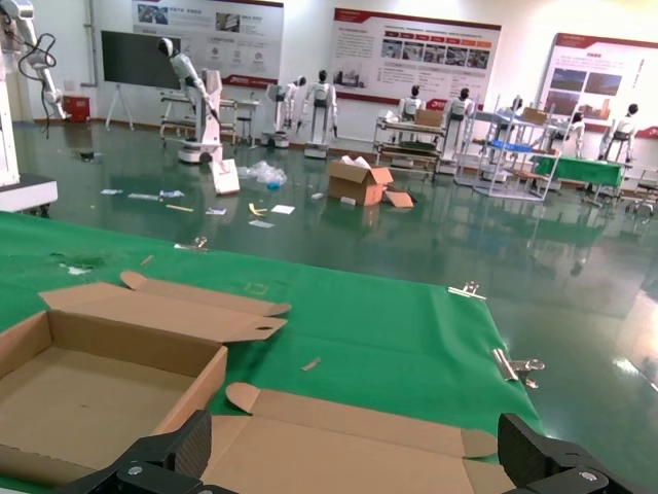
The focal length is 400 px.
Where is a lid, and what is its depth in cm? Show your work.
Pixel: (104, 301)
Endpoints: (51, 291), (270, 334)
Size in the image = sqrt((270 - 51)^2 + (334 - 291)^2) = 223 px
True size ≈ 31.9 cm
Depth = focal length * true size / size in the image = 400 * 31.9 / 223 = 57.2 cm
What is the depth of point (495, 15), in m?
6.384
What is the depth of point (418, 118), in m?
6.691
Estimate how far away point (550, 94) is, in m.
6.406
